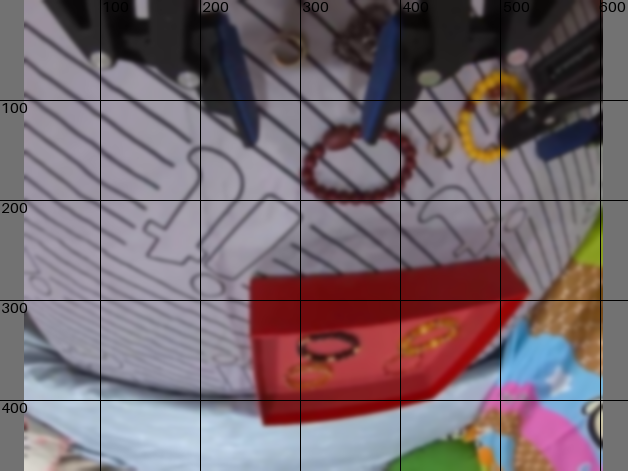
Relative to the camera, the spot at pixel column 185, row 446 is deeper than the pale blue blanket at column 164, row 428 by 7.7 centimetres.
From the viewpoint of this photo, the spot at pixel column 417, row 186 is 19.2 centimetres away.
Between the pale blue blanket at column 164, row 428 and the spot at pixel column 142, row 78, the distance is 49.7 centimetres.
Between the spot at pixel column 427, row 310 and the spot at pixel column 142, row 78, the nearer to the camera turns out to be the spot at pixel column 142, row 78.
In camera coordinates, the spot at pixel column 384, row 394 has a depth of 37.5 centimetres.
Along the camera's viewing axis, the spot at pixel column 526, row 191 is 21.1 centimetres out.
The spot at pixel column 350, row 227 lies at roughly 20.4 centimetres from the camera.
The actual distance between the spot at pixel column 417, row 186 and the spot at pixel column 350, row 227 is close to 5.3 centimetres.
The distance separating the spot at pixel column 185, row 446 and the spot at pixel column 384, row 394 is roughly 40.8 centimetres.
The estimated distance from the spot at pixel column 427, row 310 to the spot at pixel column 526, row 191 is 13.4 centimetres.
